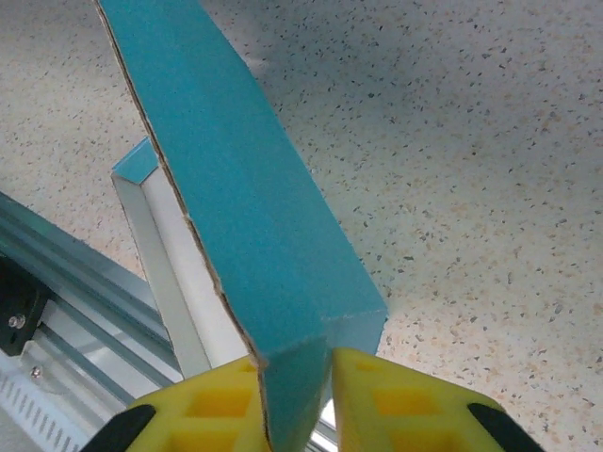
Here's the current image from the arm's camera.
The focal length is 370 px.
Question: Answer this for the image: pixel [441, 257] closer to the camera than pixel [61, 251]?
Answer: yes

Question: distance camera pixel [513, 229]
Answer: 8.0 inches

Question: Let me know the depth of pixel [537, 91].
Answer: 8.2 inches

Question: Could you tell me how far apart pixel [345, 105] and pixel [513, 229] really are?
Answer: 5.2 inches

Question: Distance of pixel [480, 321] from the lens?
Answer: 8.0 inches

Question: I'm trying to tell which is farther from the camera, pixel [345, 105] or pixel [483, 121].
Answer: pixel [345, 105]

